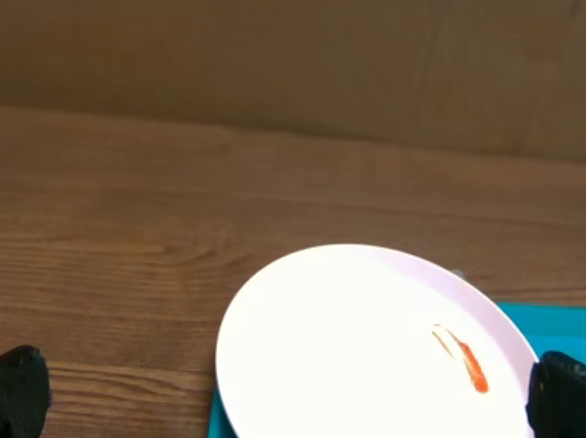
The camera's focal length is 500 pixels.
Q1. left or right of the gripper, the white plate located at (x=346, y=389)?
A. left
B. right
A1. B. right

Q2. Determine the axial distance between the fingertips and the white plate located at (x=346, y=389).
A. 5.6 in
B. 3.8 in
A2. A. 5.6 in

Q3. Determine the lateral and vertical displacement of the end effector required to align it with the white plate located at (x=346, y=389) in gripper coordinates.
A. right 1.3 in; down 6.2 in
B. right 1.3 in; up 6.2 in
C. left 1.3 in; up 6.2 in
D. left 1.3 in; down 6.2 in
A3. A. right 1.3 in; down 6.2 in

